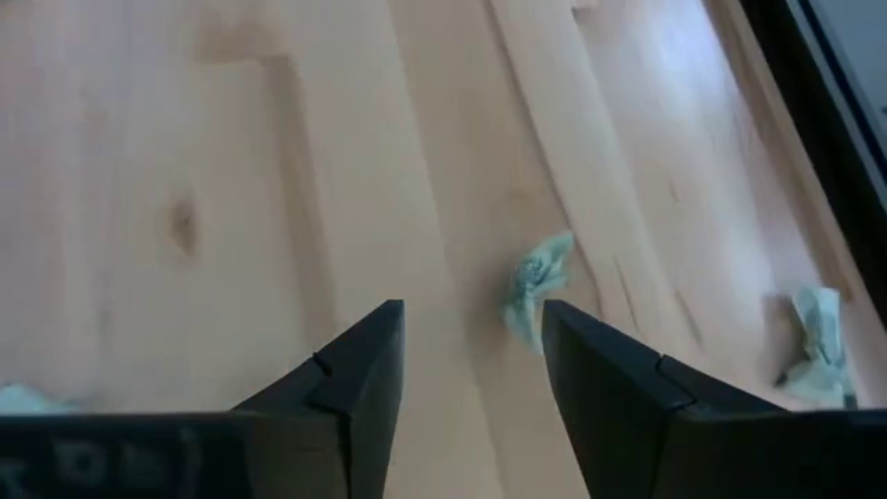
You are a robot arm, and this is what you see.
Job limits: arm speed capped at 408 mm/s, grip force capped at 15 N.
[request] How far do I shift left or right to line up with the crumpled packet at column 534, row 289, in mm? Tell me briefly.
[reply] Approximately 23 mm to the right.
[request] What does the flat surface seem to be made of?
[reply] Light-coloured wood
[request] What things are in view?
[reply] Gripper fingers, pale green crumpled pieces, a wooden surface
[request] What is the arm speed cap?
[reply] 408 mm/s
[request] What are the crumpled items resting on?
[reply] They are resting on a pale surface with visible grain and a dark knot.
